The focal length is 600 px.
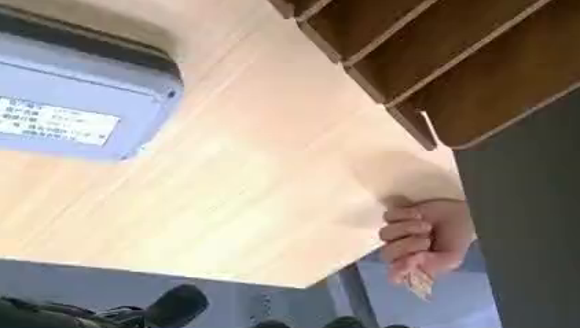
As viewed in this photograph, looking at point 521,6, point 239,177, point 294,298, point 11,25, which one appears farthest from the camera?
point 294,298

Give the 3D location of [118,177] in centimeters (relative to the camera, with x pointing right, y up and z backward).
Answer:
(-12.3, -1.0, -42.4)

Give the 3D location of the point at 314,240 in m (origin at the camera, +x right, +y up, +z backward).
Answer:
(0.026, -0.086, -0.657)

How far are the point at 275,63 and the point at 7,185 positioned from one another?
19.5cm

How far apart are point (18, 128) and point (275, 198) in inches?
10.38

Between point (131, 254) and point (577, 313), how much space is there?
40.1 cm

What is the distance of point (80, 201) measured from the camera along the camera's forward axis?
17.10 inches

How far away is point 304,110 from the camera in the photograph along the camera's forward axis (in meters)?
0.43

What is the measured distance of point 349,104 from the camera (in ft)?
1.43

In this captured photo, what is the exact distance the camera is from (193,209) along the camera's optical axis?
505mm

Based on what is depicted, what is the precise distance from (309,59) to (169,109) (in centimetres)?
9.5

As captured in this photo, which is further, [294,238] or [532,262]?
[294,238]

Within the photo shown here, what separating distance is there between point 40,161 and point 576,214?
1.021 ft

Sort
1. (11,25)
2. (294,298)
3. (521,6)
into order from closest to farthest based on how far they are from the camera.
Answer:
(521,6) < (11,25) < (294,298)

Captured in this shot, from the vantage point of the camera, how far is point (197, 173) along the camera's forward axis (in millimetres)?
455

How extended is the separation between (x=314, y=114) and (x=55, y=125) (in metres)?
0.18

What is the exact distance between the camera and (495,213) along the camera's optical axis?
312 mm

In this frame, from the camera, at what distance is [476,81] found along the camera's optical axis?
236mm

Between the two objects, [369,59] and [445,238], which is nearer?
[369,59]

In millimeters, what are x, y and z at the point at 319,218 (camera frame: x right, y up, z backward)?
(30, -57, -610)

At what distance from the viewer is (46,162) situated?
0.38 meters

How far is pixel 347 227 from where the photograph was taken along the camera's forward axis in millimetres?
650
